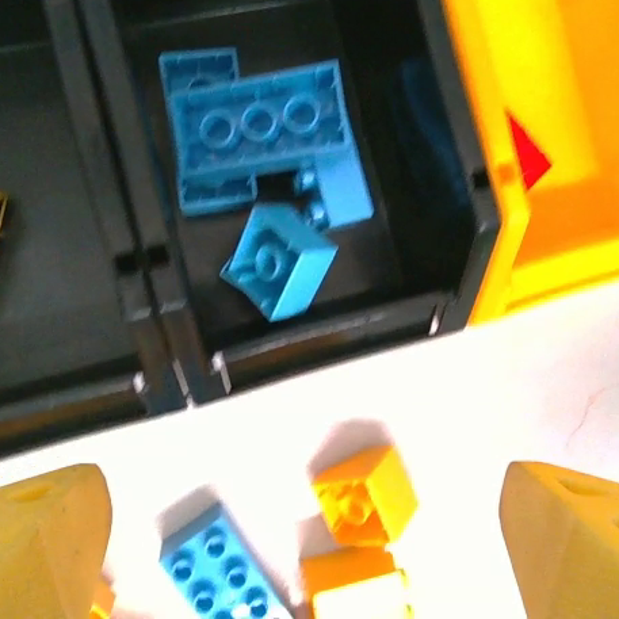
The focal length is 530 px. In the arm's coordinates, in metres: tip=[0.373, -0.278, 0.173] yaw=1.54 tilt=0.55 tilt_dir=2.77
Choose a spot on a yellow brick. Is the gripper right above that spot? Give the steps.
Yellow brick: pixel (366, 493)
Where the gripper would land: (237, 393)
Offset right in the image ≈ 0.053 m
Offset up in the image ≈ -0.042 m
Image right, in the arm's axes = (cos(yaw), sin(yaw)) = (cos(1.54), sin(1.54)) = (0.031, 1.000)
Image up, in the arm's axes = (-sin(yaw), cos(yaw)) = (-1.000, 0.031)
Move = offset right * image right + offset up * image up = 0.053 * (0.031, 1.000) + (-0.042) * (-1.000, 0.031) = (0.044, 0.052) m
Target = tip + move = (0.373, -0.278) + (0.044, 0.052) = (0.417, -0.226) m
Distance to move = sqrt(0.044^2 + 0.052^2) = 0.068 m
Lined up (within 0.02 m)? 0.068 >= 0.02, so no
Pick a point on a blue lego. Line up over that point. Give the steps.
Blue lego: pixel (206, 558)
Where the gripper would land: (237, 393)
Offset right in the image ≈ -0.015 m
Offset up in the image ≈ -0.065 m
Image right, in the arm's axes = (cos(yaw), sin(yaw)) = (cos(1.54), sin(1.54)) = (0.031, 1.000)
Image up, in the arm's axes = (-sin(yaw), cos(yaw)) = (-1.000, 0.031)
Move = offset right * image right + offset up * image up = -0.015 * (0.031, 1.000) + (-0.065) * (-1.000, 0.031) = (0.065, -0.017) m
Target = tip + move = (0.373, -0.278) + (0.065, -0.017) = (0.438, -0.295) m
Distance to move = sqrt(0.065^2 + (-0.017)^2) = 0.067 m
Already lined up (within 0.02 m)? 0.067 >= 0.02, so no
